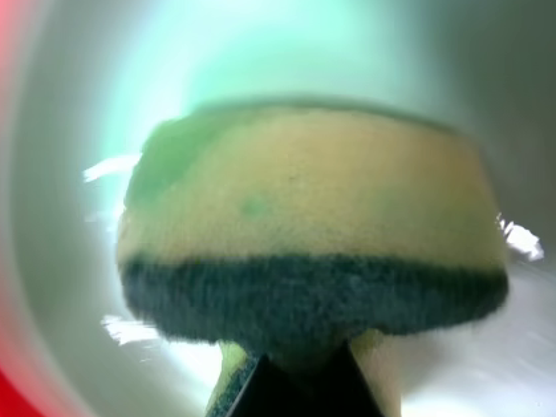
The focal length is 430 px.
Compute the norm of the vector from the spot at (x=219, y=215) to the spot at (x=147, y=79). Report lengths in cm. 2.6
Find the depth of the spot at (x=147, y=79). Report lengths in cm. 7.2
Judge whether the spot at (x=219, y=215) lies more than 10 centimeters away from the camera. no
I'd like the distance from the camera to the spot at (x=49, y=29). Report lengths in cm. 6.7
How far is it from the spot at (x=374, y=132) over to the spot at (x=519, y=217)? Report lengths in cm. 3.6
